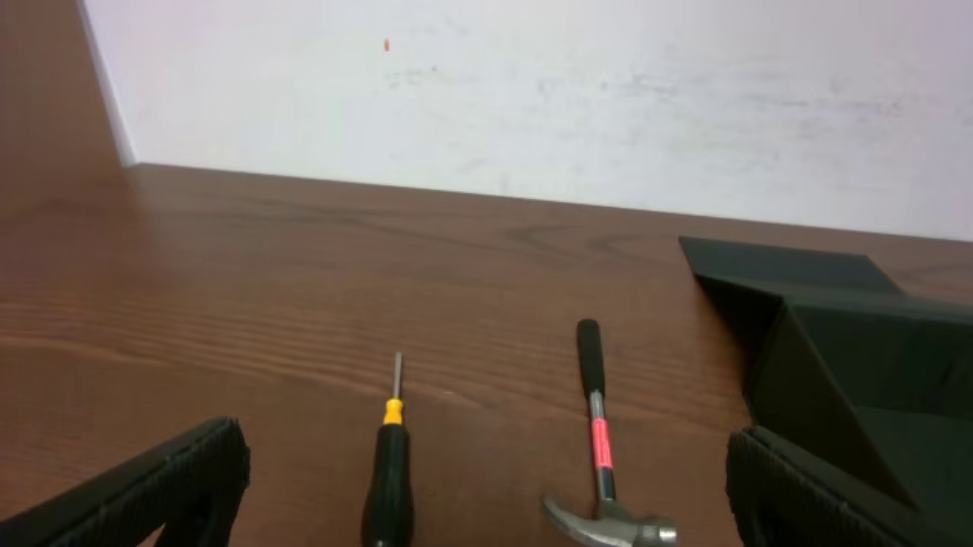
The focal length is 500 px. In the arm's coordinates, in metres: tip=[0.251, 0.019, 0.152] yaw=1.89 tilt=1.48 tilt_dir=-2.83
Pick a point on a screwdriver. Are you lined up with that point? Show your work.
Screwdriver: pixel (386, 518)
Going straight down, the gripper lands: below the image
Offset right in the image ≈ -0.042 m
Offset up in the image ≈ 0.077 m
Image right, in the arm's axes = (cos(yaw), sin(yaw)) = (cos(1.89), sin(1.89)) = (-0.314, 0.949)
Image up, in the arm's axes = (-sin(yaw), cos(yaw)) = (-0.949, -0.314)
Move = offset right · image right + offset up · image up = -0.042 · (-0.314, 0.949) + 0.077 · (-0.949, -0.314) = (-0.060, -0.064) m
Goal = tip + move = (0.251, 0.019) + (-0.060, -0.064) = (0.191, -0.045) m
Distance to move = √((-0.060)² + (-0.064)²) = 0.088 m
Lined up (within 0.02 m)? 0.088 ≥ 0.02, so no
